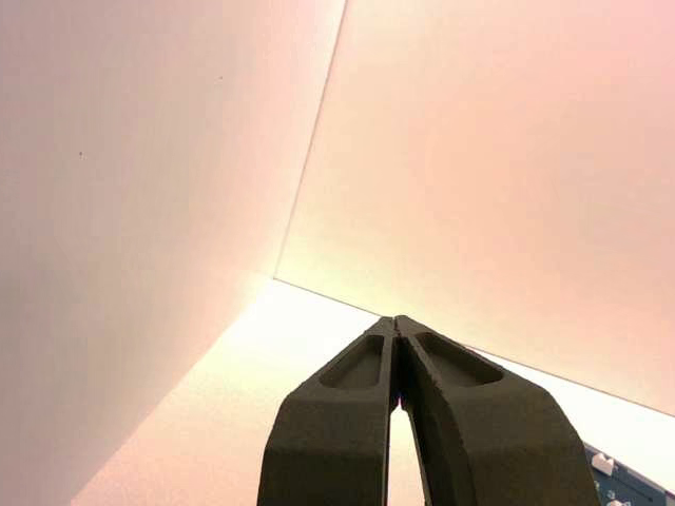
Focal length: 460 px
Query: How far apart, point to point, are the surface at x=487, y=180 and the point near x=619, y=484?
Result: The estimated distance from the point near x=619, y=484 to the surface at x=487, y=180 is 42 cm.
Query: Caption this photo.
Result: Closed dark gripper facing a bright, pale corner
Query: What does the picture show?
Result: Two dark gripper fingers point toward a corner of plain, pale pinkish and cream surfaces, with part of a dark bluish object at the lower right.
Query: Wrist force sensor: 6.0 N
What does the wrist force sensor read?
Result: The wrist force sensor reads 6.0 N.
Query: nearer the camera? the point near x=619, y=484 or the surface at x=406, y=55
Result: Of the two, the point near x=619, y=484 and the surface at x=406, y=55, the one nearest the camera is the point near x=619, y=484.
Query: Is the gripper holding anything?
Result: No, its fingers are closed together with nothing visible between them.
